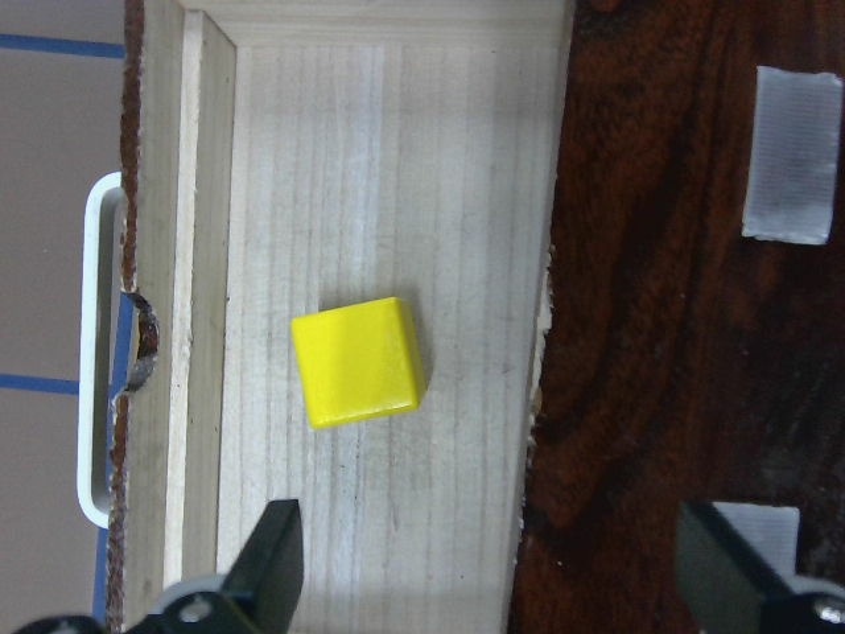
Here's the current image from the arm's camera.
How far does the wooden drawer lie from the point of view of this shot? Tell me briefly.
Depth: 315 mm.
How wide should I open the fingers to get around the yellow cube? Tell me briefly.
Around 53 mm, I'd say.
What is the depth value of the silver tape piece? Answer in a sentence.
The depth is 222 mm.
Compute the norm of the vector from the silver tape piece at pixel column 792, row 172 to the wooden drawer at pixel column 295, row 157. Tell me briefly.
Roughly 223 mm.
